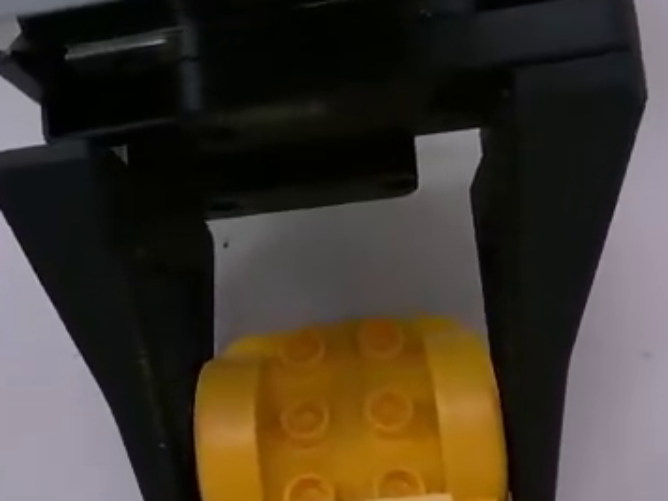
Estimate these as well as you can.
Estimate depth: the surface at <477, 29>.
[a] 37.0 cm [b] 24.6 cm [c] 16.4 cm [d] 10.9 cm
[d] 10.9 cm
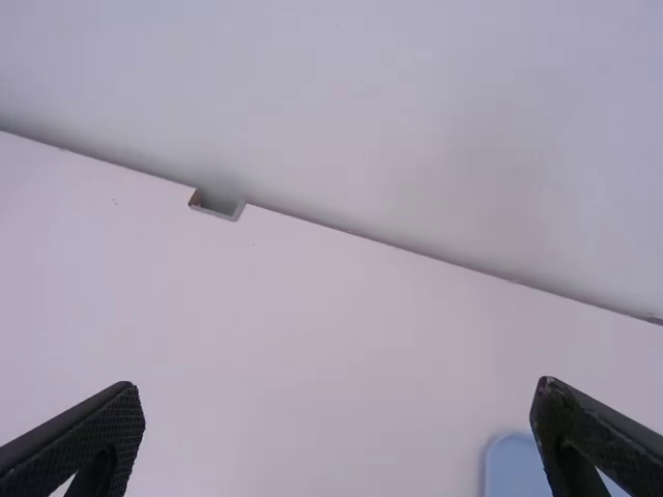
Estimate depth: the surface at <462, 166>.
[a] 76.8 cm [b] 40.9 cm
[b] 40.9 cm
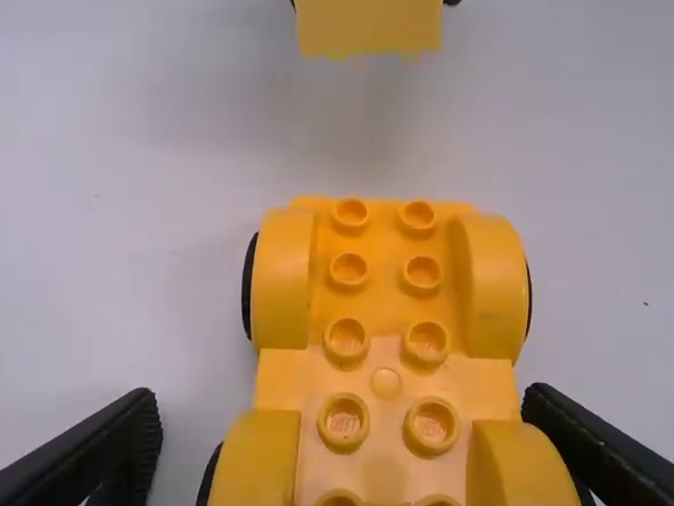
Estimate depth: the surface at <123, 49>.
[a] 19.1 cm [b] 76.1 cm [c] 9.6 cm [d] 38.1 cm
[a] 19.1 cm
